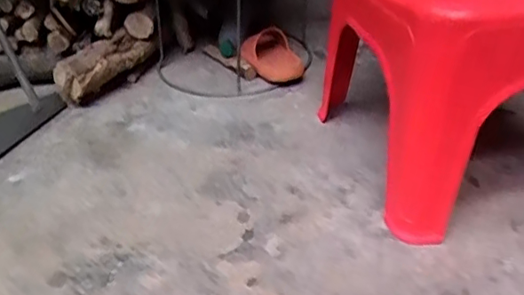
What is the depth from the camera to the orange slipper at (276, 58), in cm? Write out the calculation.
Edges: (255, 34), (287, 82)
Actual span across the line of sight ≈ 13.2 cm
Apparent span = sqrt((287 - 255)^2 + (82 - 34)^2) = 58 px
Focal length ≈ 560 px
Depth = focal length * actual span / apparent span = 560 * 13.2 / 58 = 127.4 cm
